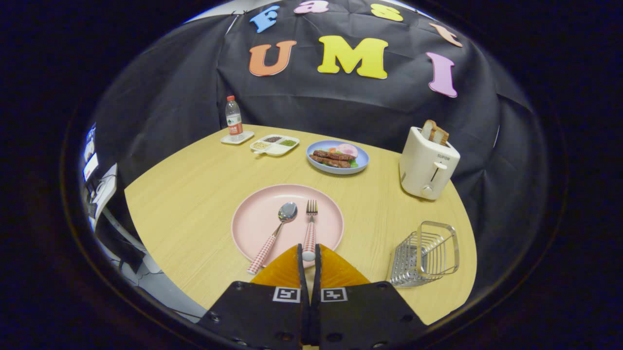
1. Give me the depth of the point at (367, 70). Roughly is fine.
Roughly 0.53m from the viewpoint.
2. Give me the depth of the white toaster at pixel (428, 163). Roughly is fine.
Roughly 0.31m from the viewpoint.
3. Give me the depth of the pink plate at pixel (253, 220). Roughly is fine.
Roughly 0.28m from the viewpoint.
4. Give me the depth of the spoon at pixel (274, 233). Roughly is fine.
Roughly 0.25m from the viewpoint.
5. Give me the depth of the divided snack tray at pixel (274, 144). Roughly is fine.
Roughly 0.55m from the viewpoint.
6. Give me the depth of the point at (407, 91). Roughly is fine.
Roughly 0.52m from the viewpoint.
